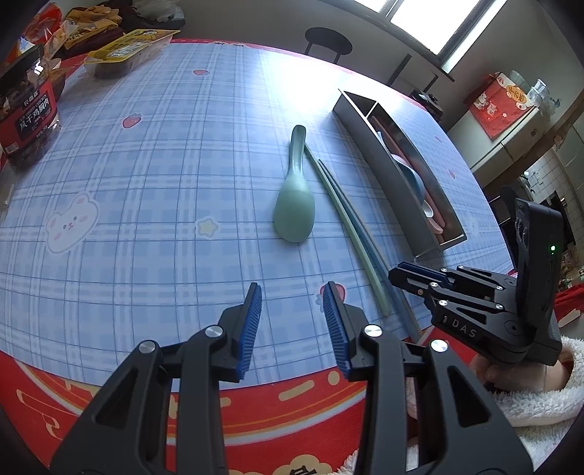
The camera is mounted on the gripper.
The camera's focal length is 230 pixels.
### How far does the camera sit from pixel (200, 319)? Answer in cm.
14.1 centimetres

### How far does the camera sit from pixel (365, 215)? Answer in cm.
24.1 centimetres

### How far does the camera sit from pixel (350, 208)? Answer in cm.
23.5 centimetres

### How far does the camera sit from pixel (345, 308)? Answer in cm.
9.1 centimetres

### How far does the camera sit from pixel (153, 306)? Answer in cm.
13.1 centimetres

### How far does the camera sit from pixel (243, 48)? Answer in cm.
37.0 centimetres

